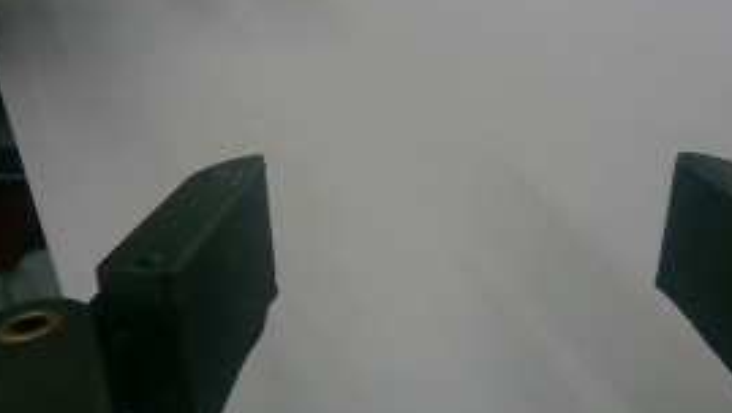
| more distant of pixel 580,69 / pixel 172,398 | Pixel 580,69 |
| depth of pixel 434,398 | 173 mm |
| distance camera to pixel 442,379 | 175 mm |
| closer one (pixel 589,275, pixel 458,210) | Pixel 589,275 |
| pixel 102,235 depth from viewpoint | 250 mm |
